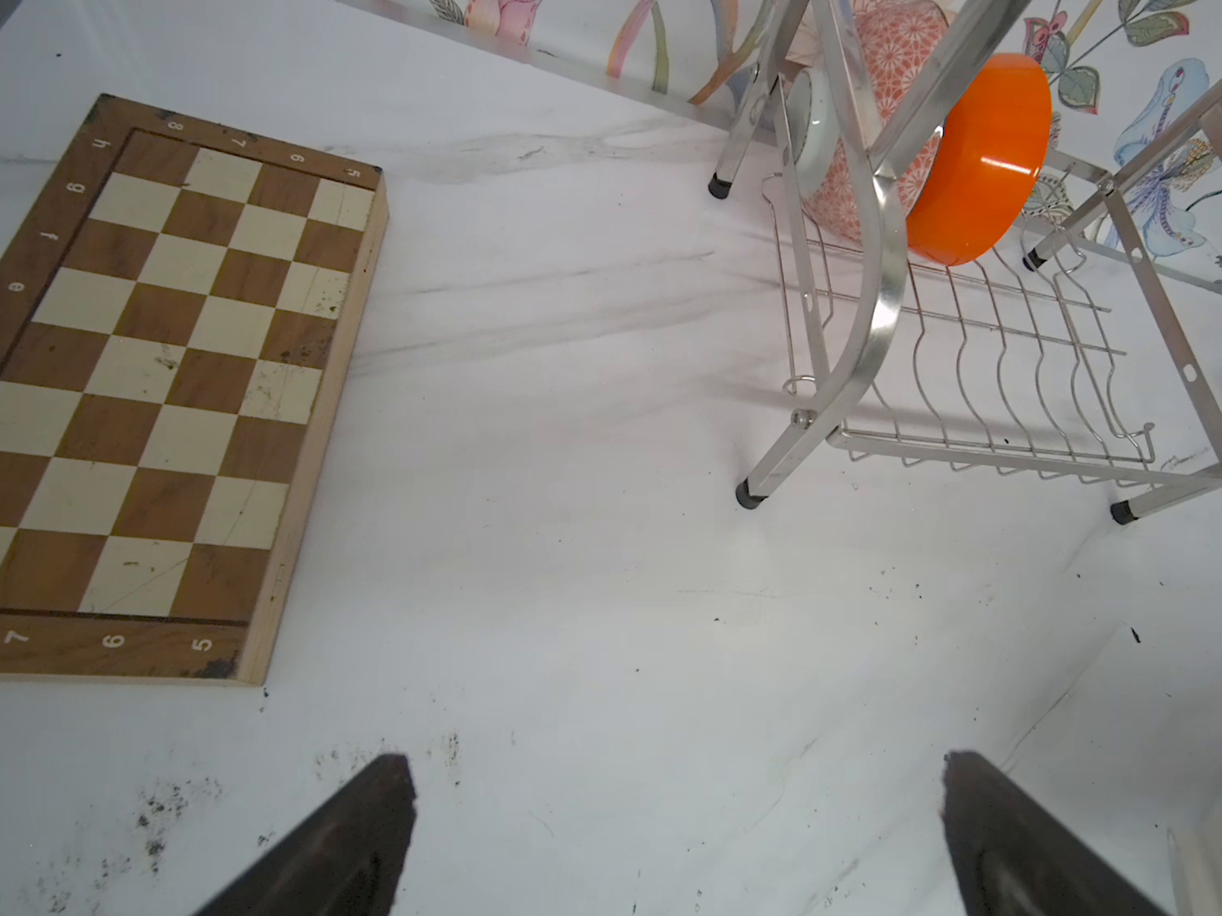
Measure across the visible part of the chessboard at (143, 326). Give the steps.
Real size ≈ 23.9 cm
Edges: (51, 675), (198, 120)
Size in pixels = √((198 - 51)² + (675 - 120)²) = 574 px
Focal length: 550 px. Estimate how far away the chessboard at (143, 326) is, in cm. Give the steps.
Distance = focal length · real size / size in pixels = 550 · 23.9 / 574 = 22.9 cm
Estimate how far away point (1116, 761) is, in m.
0.33
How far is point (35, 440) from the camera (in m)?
0.20
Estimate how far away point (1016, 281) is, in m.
0.48
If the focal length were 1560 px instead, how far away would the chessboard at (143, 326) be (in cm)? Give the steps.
Distance = focal length · real size / size in pixels = 1560 · 23.9 / 574 = 65.0 cm
